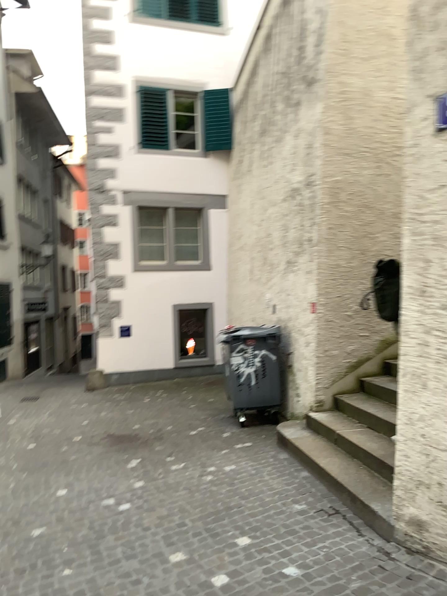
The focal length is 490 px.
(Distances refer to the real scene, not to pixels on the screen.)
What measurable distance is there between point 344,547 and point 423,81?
3.02m

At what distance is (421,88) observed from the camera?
3113 mm

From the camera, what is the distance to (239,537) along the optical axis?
11.4ft

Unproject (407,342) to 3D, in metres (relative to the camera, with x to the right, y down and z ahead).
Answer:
(1.17, 0.29, 3.15)

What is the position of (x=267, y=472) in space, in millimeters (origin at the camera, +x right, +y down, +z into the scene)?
(410, 1669, 4684)

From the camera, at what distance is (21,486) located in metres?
4.94

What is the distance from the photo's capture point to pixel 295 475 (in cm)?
458

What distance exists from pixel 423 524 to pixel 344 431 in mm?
1920

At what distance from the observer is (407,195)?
3.14 m

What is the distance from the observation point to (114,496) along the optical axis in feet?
14.6

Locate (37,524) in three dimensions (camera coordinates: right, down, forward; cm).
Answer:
(-153, 186, 405)

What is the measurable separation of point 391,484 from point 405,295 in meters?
1.56

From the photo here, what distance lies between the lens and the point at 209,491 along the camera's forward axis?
14.3ft

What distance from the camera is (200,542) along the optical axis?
11.4 feet

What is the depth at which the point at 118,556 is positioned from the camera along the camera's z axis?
3416 millimetres
